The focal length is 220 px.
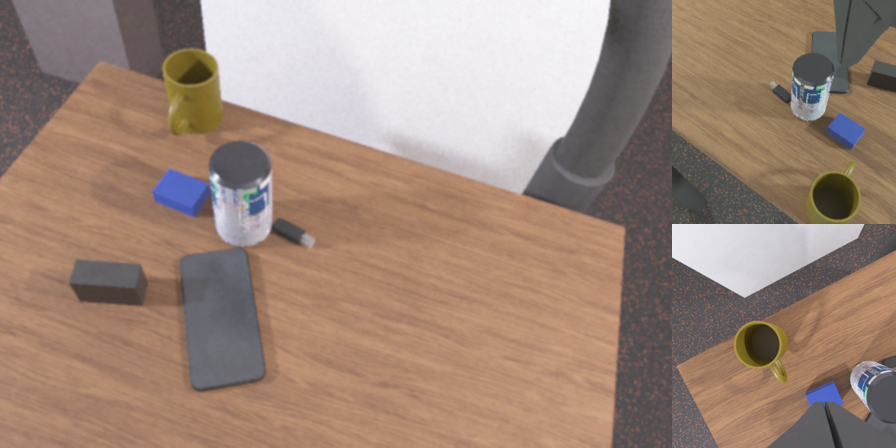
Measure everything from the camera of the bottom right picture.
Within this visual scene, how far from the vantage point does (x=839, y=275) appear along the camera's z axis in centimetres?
129.3

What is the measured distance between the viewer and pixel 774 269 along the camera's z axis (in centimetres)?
113.7

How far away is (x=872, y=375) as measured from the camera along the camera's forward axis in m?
0.275

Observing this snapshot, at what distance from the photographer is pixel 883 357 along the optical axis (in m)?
0.373

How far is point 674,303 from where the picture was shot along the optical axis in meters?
1.424

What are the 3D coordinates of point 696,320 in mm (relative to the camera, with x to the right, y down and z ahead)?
(-537, -97, 1407)

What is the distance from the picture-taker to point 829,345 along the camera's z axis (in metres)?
0.385

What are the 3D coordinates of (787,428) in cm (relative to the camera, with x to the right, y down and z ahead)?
(0.7, 16.9, 39.6)

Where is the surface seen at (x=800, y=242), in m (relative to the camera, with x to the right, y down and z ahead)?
(0.080, -0.424, 0.976)

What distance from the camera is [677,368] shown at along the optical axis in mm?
1424

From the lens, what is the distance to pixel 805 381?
0.391 m

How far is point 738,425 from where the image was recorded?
0.407m
